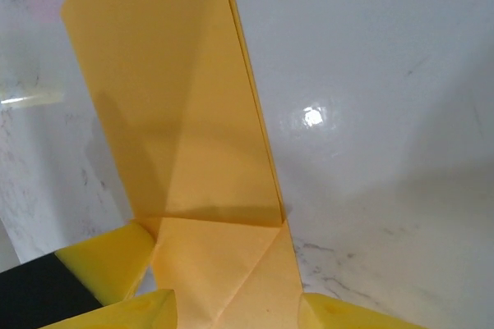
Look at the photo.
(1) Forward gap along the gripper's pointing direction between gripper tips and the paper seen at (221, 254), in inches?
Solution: 1.4
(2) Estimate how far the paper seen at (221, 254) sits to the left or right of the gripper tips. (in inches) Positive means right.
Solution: -0.3
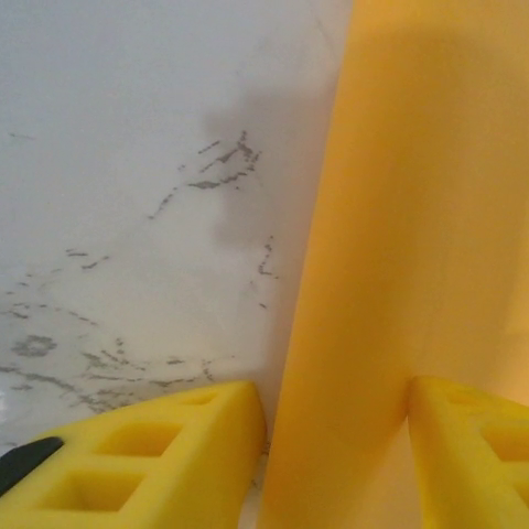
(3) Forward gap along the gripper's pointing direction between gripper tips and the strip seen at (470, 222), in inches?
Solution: 0.8
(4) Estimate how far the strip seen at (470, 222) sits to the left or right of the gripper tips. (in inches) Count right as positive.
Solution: +1.2
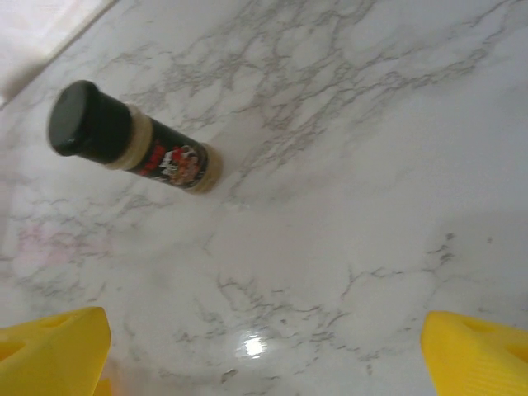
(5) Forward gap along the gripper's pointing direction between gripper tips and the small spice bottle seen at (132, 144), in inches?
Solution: 4.2
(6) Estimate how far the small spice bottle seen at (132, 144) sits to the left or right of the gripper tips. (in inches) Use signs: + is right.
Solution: -2.9
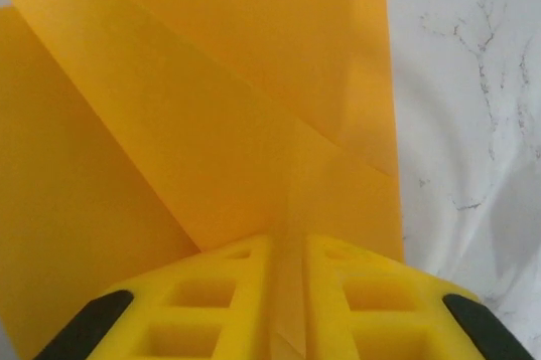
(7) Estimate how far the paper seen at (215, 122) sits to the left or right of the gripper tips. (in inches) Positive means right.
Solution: -0.5
